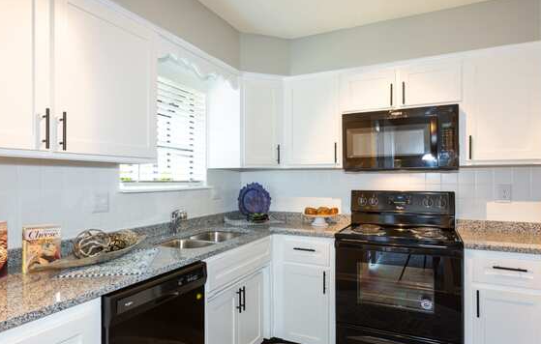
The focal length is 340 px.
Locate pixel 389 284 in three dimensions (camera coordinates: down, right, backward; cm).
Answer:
(75, 78, -222)

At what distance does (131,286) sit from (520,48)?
2.71 metres

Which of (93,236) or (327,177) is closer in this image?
(93,236)

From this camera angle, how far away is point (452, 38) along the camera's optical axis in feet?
8.11

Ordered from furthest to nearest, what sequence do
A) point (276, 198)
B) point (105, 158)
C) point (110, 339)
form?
point (276, 198) > point (105, 158) > point (110, 339)

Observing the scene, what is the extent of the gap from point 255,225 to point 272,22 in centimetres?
164

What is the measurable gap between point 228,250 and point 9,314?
1173 mm

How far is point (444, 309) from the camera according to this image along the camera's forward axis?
208 centimetres

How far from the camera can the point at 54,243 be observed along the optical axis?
1.53m

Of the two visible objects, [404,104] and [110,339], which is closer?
[110,339]

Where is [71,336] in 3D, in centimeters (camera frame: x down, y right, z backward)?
(57, -69, -113)

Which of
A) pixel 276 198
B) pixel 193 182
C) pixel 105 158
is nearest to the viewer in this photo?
pixel 105 158

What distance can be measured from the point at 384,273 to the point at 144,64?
6.46 feet

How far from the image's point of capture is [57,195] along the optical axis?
1672 millimetres

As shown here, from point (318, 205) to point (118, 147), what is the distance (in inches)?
74.7

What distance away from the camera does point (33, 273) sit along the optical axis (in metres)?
1.40

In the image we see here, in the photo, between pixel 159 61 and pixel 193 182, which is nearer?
pixel 159 61

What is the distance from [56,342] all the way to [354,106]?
2.36m

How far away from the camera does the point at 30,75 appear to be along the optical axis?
1.29 metres

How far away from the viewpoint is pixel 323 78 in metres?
2.81

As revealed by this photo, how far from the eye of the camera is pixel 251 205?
301cm

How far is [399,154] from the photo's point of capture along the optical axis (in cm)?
247

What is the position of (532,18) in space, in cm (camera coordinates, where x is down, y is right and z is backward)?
(-100, 172, -229)
